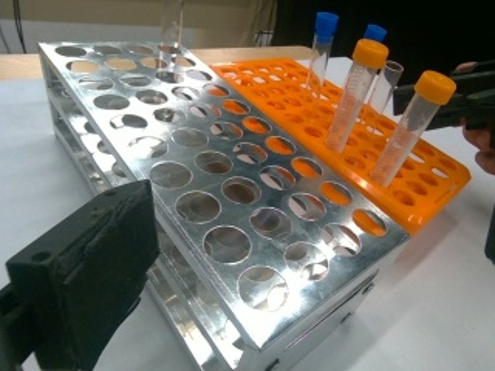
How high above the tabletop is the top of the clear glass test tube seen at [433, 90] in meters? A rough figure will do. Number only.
0.13

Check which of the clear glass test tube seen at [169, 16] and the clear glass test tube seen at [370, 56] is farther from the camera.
clear glass test tube seen at [169, 16]

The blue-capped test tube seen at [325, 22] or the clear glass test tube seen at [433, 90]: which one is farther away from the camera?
blue-capped test tube

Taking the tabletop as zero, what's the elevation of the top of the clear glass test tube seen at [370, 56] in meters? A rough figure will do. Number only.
0.13

